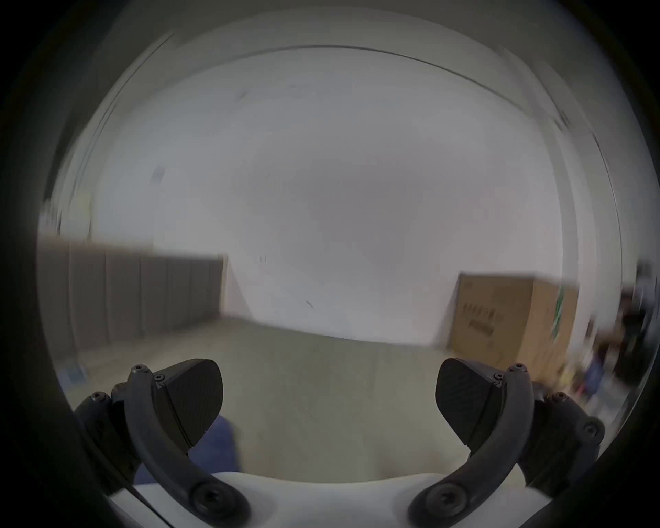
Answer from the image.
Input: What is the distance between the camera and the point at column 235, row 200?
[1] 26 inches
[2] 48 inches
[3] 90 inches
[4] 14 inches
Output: [2] 48 inches
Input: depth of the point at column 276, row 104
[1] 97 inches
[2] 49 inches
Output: [2] 49 inches
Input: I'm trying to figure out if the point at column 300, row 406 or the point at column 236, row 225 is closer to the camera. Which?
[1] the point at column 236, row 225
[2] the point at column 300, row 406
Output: [2] the point at column 300, row 406
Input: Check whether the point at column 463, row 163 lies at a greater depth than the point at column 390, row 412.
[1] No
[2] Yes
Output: [2] Yes
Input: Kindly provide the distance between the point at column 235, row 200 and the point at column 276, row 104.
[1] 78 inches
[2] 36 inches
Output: [2] 36 inches
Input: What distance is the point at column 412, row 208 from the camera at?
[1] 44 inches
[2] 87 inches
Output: [1] 44 inches
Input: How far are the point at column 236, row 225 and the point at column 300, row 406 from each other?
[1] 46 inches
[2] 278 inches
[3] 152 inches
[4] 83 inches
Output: [1] 46 inches
